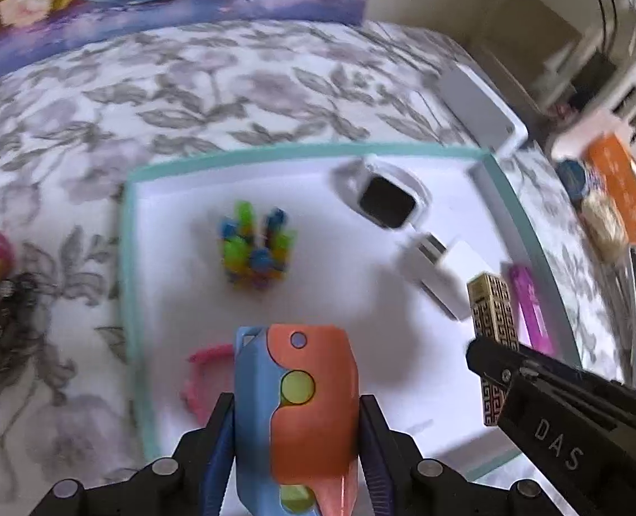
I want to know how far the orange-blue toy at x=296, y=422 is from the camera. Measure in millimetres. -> I'd estimate 94 mm.
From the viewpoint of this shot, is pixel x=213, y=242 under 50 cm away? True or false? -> True.
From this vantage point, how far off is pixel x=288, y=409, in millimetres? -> Depth: 95 mm.
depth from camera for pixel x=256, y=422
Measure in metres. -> The depth is 0.094 m.
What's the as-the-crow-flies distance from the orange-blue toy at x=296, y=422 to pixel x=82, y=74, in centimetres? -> 40.1 cm
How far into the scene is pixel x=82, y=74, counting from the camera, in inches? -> About 10.7 in.
